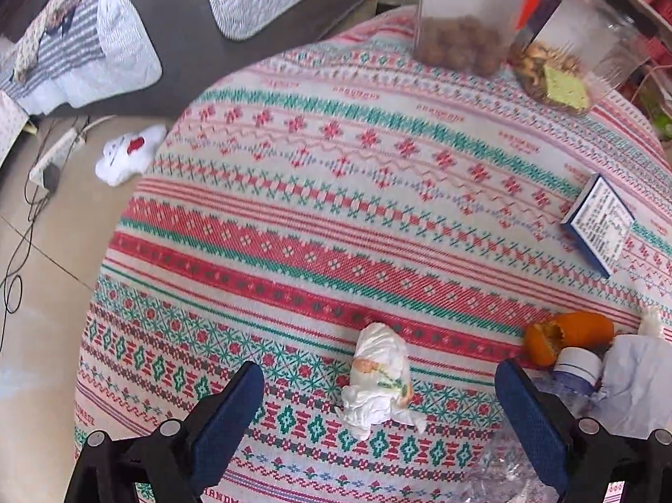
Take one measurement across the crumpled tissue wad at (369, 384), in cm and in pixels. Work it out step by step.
Real span: about 3.5 cm
Edge pixels: (341, 392), (410, 374)
Span in pixels = sqrt((410 - 341)^2 + (392 - 374)^2) = 71 px
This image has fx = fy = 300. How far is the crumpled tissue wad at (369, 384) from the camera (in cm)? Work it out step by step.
Depth = focal length * real span / span in pixels = 300 * 3.5 / 71 = 14.8 cm
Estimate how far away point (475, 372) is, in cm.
17.2
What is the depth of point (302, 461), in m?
0.145
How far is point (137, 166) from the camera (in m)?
0.402
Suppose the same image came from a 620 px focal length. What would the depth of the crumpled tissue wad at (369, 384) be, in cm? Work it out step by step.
Depth = focal length * real span / span in pixels = 620 * 3.5 / 71 = 30.6 cm
